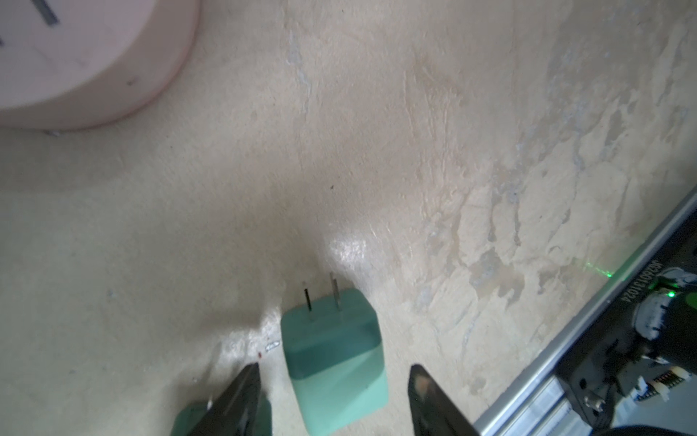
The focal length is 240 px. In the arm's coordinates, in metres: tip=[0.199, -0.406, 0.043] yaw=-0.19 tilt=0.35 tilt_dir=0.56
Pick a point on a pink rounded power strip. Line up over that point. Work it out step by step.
Pink rounded power strip: pixel (90, 56)
Spot straight below the gripper: (329, 343)
Error right in the image ~ -0.061 m
Error up in the image ~ 0.092 m
Image right, in the arm's axes = (cos(yaw), sin(yaw)) = (cos(-0.19), sin(-0.19)) = (0.982, -0.189)
Image up, in the arm's axes = (-sin(yaw), cos(yaw)) = (0.189, 0.982)
Move = error right * image right + error up * image up = -0.061 * (0.982, -0.189) + 0.092 * (0.189, 0.982) = (-0.043, 0.102) m
Goal = tip + move = (0.199, -0.406) + (-0.043, 0.102) = (0.156, -0.304) m
Length of the move = sqrt((-0.043)**2 + 0.102**2) = 0.111 m
Already lined up (within 0.02 m)? 0.111 >= 0.02, so no
